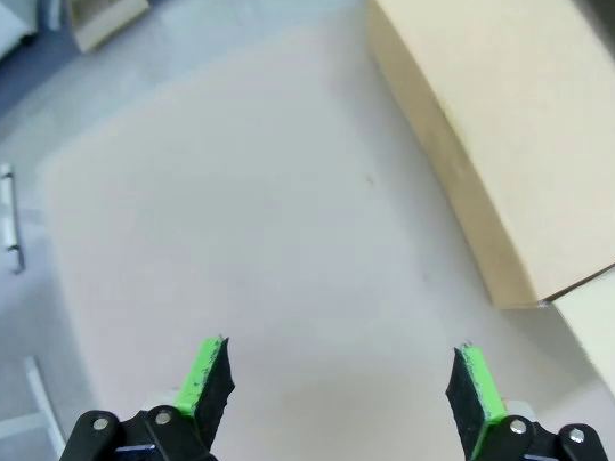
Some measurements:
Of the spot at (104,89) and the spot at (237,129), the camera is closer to the spot at (237,129).
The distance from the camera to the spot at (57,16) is 1.44 m.
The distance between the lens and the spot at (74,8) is 1.39 m.
